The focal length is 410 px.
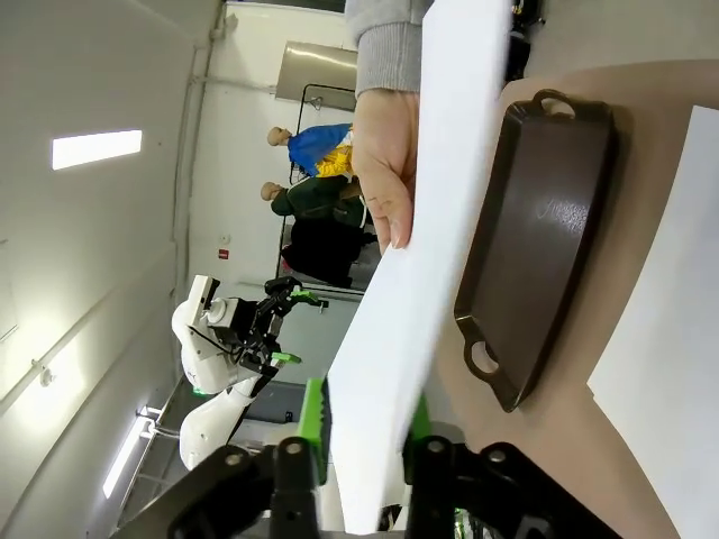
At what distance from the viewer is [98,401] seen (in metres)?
2.600

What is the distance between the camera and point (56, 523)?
1.807 m

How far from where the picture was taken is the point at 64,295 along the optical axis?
209.2 centimetres

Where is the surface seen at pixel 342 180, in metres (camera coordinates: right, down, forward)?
(-0.168, -0.859, 3.352)

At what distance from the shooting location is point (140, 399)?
11.272ft

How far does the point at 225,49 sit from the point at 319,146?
5.537 ft

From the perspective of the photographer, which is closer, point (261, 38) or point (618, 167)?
point (618, 167)

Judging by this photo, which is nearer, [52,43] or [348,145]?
[52,43]

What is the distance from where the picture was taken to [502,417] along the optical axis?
53.6 cm

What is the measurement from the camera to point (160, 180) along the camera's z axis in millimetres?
3317

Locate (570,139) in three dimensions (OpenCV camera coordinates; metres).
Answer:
(0.261, -0.178, 0.442)

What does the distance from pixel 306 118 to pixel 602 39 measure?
9.724 ft

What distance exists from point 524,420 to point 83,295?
2828 millimetres

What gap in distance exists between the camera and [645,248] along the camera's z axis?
0.310 metres

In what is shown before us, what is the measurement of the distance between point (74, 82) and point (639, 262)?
2711 millimetres

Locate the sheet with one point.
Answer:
[427, 225]

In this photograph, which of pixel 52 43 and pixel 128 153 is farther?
pixel 128 153

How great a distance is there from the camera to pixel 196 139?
12.551 feet
